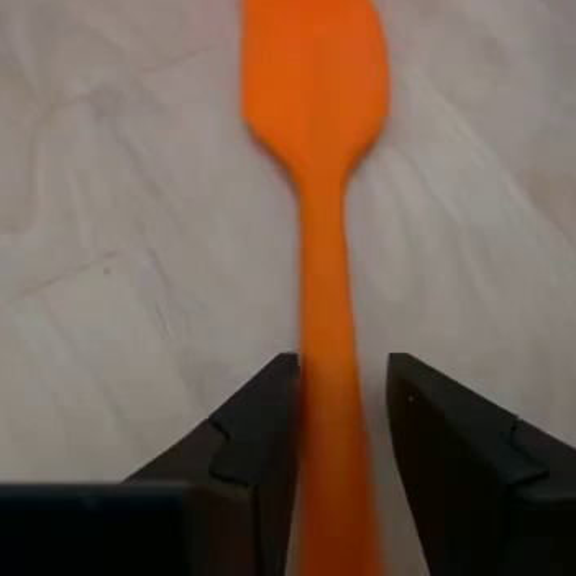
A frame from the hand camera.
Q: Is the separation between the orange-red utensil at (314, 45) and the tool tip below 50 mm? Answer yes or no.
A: No.
